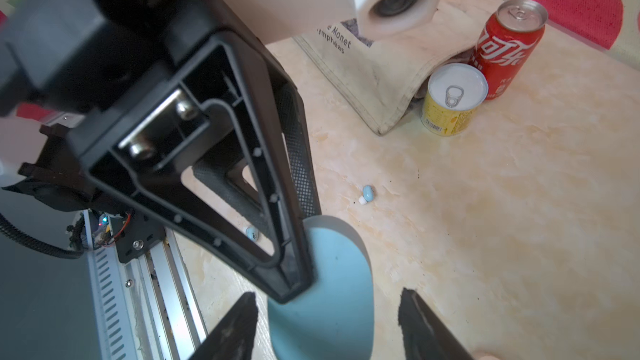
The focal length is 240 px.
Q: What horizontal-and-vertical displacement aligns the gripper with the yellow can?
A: 0.176 m to the right, then 0.036 m up
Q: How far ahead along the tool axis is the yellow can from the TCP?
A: approximately 0.275 m
